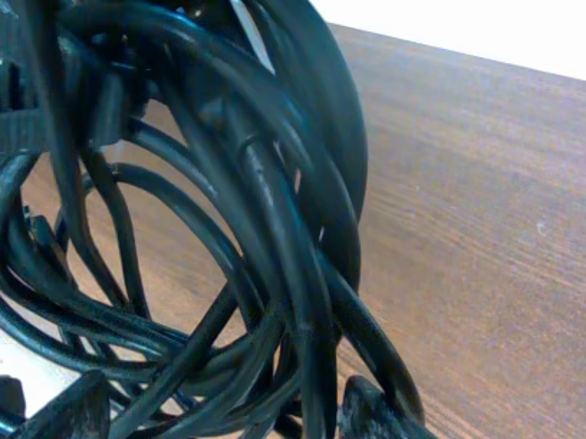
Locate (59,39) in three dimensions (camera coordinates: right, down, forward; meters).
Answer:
(-0.044, -0.034, 0.084)

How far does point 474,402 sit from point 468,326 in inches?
2.44

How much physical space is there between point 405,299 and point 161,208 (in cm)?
28.3

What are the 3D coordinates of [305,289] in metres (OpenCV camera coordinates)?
(0.002, 0.013, 0.085)

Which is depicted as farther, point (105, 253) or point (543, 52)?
point (543, 52)

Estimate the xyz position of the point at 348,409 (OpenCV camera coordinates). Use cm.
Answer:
(1.0, 3.7, 9.1)

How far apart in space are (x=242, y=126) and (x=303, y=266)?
1.08 inches

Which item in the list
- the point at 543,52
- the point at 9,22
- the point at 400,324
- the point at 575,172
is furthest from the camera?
the point at 543,52

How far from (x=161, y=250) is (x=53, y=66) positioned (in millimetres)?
428

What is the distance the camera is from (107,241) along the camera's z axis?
500mm

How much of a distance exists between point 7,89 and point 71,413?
63mm

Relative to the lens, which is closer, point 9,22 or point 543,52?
point 9,22

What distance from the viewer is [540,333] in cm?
39.8

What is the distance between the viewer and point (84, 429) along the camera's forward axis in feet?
0.232

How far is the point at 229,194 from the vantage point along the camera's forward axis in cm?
8.4

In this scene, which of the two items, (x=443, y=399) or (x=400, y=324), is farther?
(x=400, y=324)

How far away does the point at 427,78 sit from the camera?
58.2 cm

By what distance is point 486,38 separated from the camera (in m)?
0.569

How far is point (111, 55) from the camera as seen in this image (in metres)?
0.093

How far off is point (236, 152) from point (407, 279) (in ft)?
1.242

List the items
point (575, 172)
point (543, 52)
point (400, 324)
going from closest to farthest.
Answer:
point (400, 324) < point (575, 172) < point (543, 52)

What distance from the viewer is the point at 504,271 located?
431mm

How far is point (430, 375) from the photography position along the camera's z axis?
389mm
